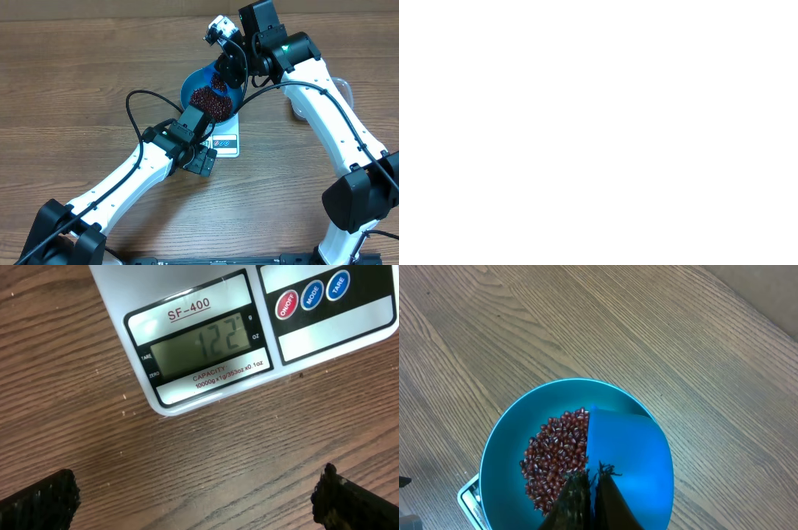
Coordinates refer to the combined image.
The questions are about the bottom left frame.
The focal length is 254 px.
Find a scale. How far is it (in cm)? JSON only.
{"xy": [185, 283], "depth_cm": 12.8}
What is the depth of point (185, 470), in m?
0.171
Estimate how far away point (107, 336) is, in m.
0.153
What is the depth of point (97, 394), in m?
0.159
